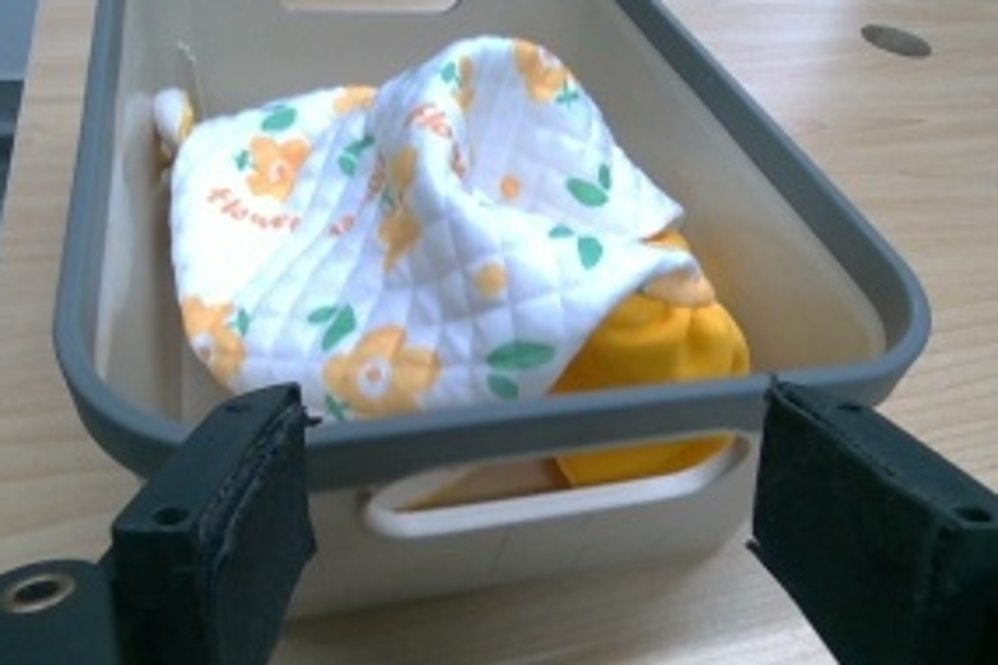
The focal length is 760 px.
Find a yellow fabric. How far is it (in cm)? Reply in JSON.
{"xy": [660, 344], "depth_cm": 18.6}
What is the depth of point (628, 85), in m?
0.301
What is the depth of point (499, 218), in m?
0.168
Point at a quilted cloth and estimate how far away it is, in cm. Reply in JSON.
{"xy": [414, 218], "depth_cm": 18.0}
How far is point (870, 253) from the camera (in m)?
0.194
